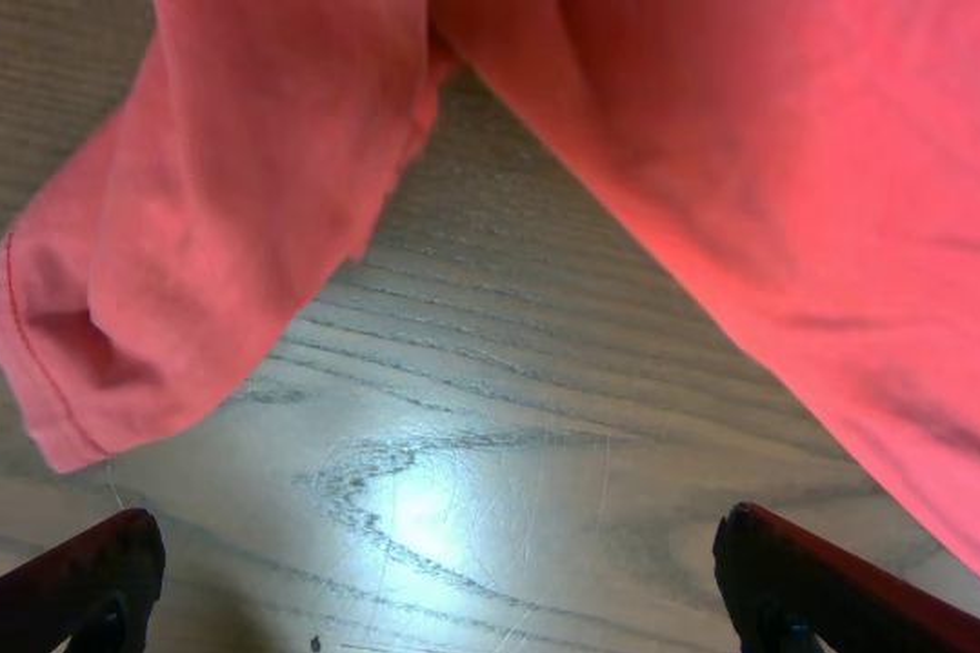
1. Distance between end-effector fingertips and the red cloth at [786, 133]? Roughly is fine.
6 inches.
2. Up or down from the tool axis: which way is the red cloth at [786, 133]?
Up.
